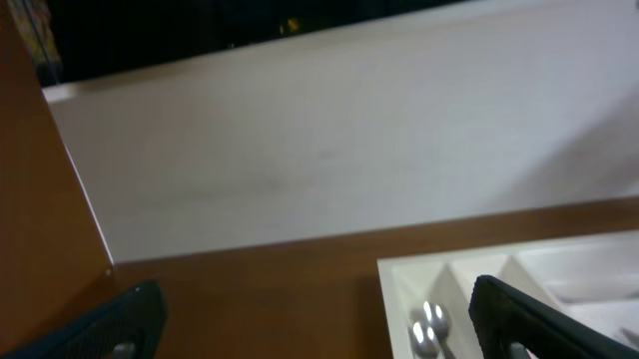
[request] what depth is pixel (292,156) at
[millimeters] Answer in a sentence.
[reply] The distance from the camera to pixel (292,156) comes out to 621 millimeters.
[request] what depth is pixel (83,200) at
[millimeters] Answer in a sentence.
[reply] The distance from the camera to pixel (83,200) comes out to 668 millimeters.
[request] what depth is pixel (20,329) at
[millimeters] Answer in a sentence.
[reply] The distance from the camera to pixel (20,329) comes out to 517 millimeters.
[request] what depth is pixel (486,91) at
[millimeters] Answer in a sentence.
[reply] The distance from the camera to pixel (486,91) comes out to 562 millimeters.
[request] what depth is pixel (604,105) at
[millimeters] Answer in a sentence.
[reply] The distance from the camera to pixel (604,105) comes out to 555 millimeters.
[request] what depth is pixel (591,241) at
[millimeters] Answer in a sentence.
[reply] The distance from the camera to pixel (591,241) comes out to 412 millimeters.
[request] How far away does pixel (502,324) sit from the point where this was shot? [millimeters] Answer in a sentence.
[reply] In camera coordinates, pixel (502,324) has a depth of 80 millimeters.
